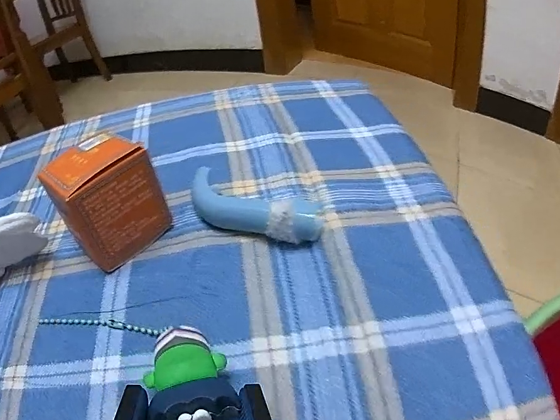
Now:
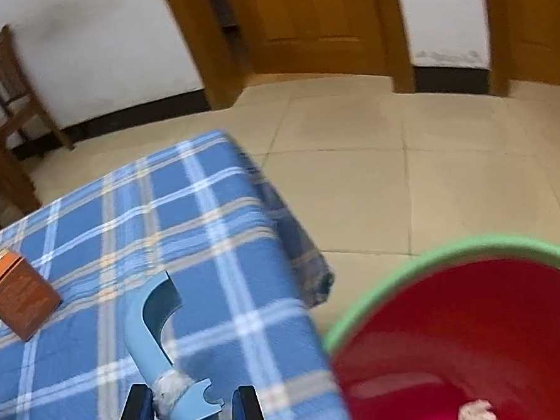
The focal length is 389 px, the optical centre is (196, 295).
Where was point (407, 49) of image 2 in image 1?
[479, 69]
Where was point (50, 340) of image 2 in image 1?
[156, 279]
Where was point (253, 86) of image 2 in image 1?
[310, 61]
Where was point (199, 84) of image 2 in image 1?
[258, 44]
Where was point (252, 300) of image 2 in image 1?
[468, 291]
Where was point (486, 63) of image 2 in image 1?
[550, 107]
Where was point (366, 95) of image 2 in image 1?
[424, 99]
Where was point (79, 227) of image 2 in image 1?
[187, 139]
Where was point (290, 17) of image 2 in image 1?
[366, 4]
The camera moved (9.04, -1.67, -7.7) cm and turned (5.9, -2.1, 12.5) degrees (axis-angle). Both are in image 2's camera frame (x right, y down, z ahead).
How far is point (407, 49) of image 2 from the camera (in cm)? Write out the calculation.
Same point in image 1: (479, 69)
Lens distortion: too large to triangulate
Depth ≈ 117.1 cm
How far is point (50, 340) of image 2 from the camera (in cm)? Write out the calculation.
Same point in image 1: (156, 279)
Lens distortion: too large to triangulate
Depth ≈ 25.9 cm
